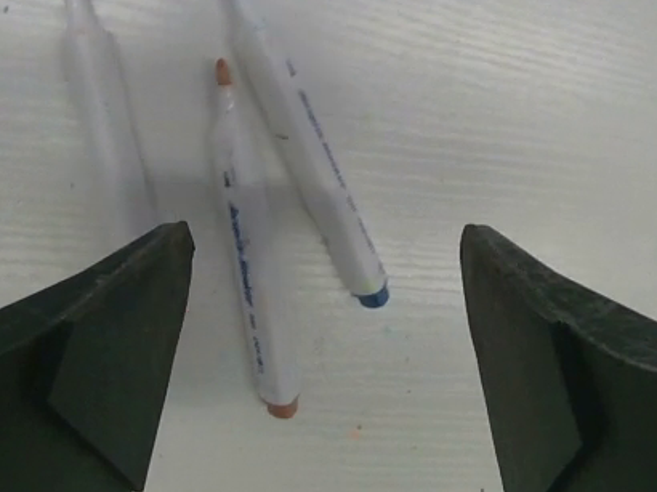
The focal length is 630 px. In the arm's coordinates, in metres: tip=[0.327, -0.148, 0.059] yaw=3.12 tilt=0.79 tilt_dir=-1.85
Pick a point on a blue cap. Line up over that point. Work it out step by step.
Blue cap: pixel (372, 302)
Where the gripper would land: (293, 200)
Error right in the image: about 0.025 m
Error up in the image: about -0.033 m
Image right, in the arm's axes = (cos(yaw), sin(yaw)) = (cos(3.12), sin(3.12)) = (-1.000, 0.022)
Image up, in the arm's axes = (-sin(yaw), cos(yaw)) = (-0.022, -1.000)
Move = error right * image right + error up * image up = 0.025 * (-1.000, 0.022) + (-0.033) * (-0.022, -1.000) = (-0.024, 0.034) m
Goal = tip + move = (0.327, -0.148) + (-0.024, 0.034) = (0.303, -0.114) m
Distance to move = sqrt((-0.024)^2 + 0.034^2) = 0.042 m
Lined up to begin with (within 0.02 m)? 0.042 >= 0.02, so no
